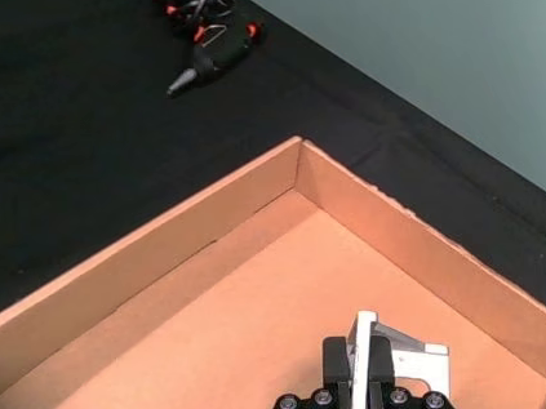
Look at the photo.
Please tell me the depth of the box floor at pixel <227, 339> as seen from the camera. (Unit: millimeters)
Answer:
254 mm.
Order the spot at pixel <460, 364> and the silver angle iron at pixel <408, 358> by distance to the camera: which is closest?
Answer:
The silver angle iron at pixel <408, 358>.
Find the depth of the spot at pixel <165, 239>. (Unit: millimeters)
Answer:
259 mm.
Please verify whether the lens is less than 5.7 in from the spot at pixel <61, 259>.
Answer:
Nope.
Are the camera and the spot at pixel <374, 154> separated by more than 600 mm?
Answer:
Nope.
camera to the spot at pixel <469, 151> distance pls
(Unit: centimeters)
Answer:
37.2 cm.
